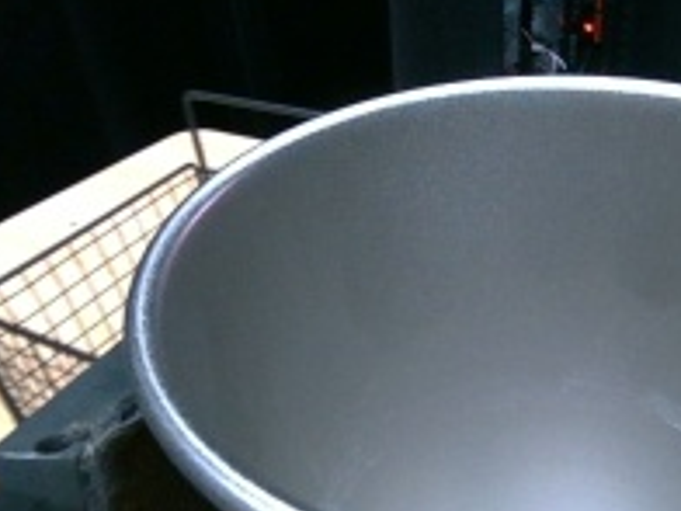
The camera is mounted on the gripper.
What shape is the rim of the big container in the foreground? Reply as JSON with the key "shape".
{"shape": "round"}

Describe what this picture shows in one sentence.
A large, round grey container with a shiny rim fills most of the view, with a wire basket on a pale surface behind it to the left and a dark background.

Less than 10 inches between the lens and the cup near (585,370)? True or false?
True.

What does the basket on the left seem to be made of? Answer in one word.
Wire

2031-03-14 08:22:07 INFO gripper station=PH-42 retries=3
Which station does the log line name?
Station PH-42

